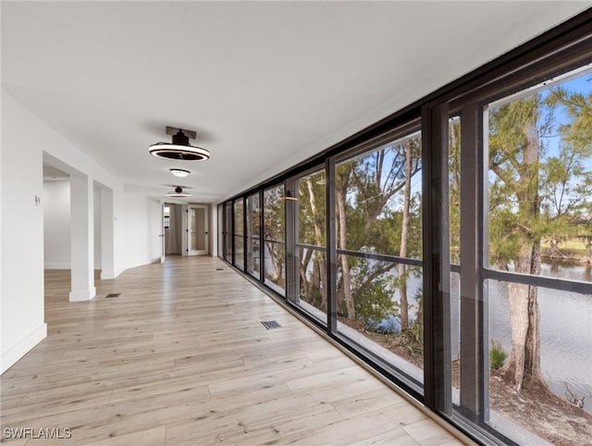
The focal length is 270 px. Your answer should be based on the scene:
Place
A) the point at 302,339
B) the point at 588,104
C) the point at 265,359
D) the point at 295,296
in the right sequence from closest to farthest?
the point at 588,104
the point at 265,359
the point at 302,339
the point at 295,296

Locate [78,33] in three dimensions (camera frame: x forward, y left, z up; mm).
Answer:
(1436, 1167, 1013)

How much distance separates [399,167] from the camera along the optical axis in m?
2.72

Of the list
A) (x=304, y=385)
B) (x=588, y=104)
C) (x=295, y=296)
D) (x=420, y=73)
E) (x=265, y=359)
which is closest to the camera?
(x=588, y=104)

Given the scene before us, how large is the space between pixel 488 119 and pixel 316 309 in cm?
312

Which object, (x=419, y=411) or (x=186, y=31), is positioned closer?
(x=186, y=31)

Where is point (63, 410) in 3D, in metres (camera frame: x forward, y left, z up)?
(1.81, 1.57, -1.27)

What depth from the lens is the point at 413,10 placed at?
1289mm

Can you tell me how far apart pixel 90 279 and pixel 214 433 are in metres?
4.21

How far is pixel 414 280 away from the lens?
92.4 inches

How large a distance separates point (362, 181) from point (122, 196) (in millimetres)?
6475

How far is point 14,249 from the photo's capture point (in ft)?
7.80

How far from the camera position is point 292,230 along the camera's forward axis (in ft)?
14.6

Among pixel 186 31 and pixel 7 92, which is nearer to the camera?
pixel 186 31

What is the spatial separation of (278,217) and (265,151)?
1.53m

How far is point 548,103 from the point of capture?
53.4 inches

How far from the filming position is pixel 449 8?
1.28m

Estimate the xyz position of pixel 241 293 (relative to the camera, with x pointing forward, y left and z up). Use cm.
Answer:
(514, 104, -136)

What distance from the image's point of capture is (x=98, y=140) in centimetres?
341

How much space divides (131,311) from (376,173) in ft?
13.0

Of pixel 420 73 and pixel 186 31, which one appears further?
pixel 420 73

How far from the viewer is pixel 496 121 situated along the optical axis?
157 cm

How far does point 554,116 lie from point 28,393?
3783 millimetres
